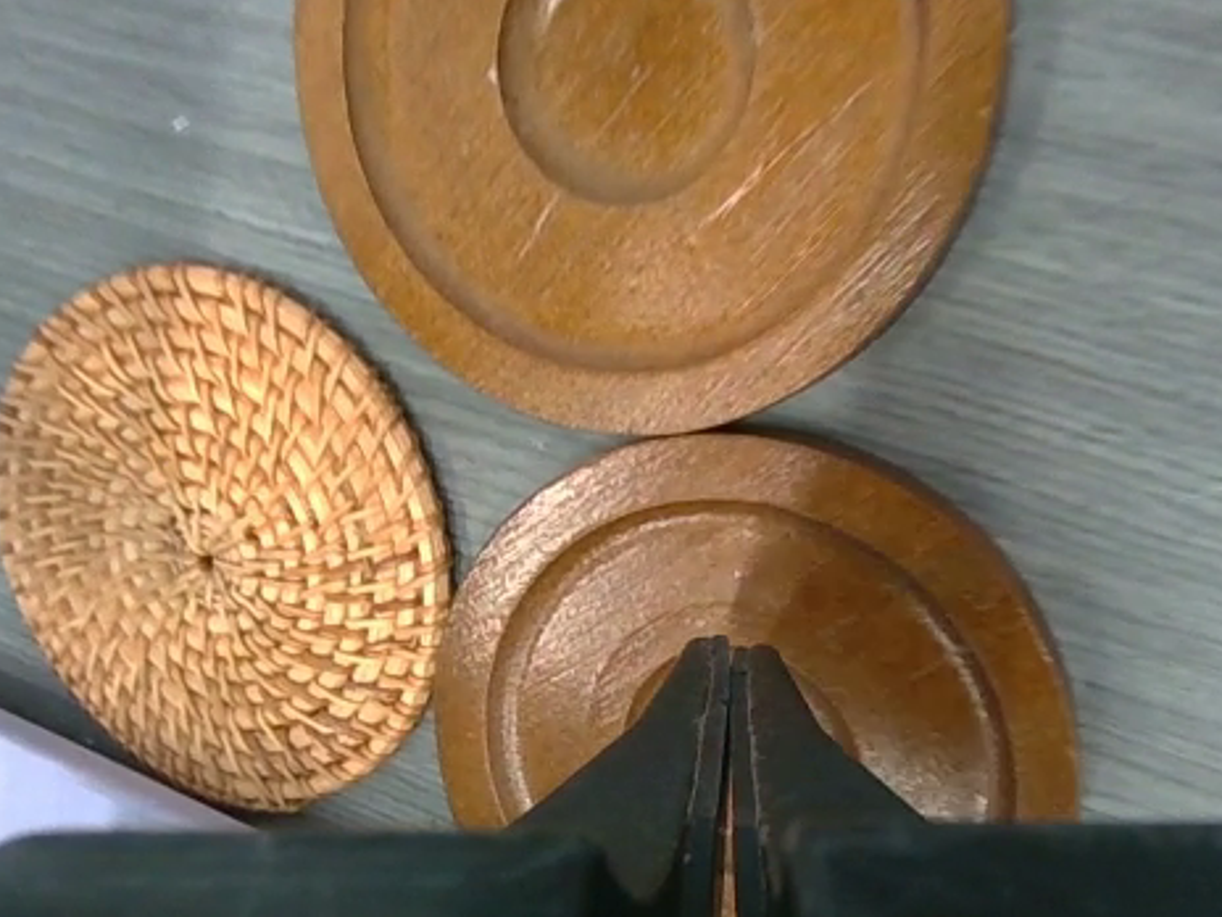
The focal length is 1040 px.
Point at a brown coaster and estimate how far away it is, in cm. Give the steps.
Position in the image: (217, 515)
Edges: (73, 298), (372, 767)
Apparent size = √((372 - 73)² + (767 - 298)²) = 556 px
Actual size ≈ 10.6 cm
Depth = focal length · actual size / apparent size = 1040 · 10.6 / 556 = 19.8 cm
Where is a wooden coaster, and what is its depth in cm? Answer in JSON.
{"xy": [643, 159], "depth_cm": 15.1}
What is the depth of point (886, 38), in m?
0.138
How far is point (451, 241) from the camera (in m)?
0.163
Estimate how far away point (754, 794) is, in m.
0.089
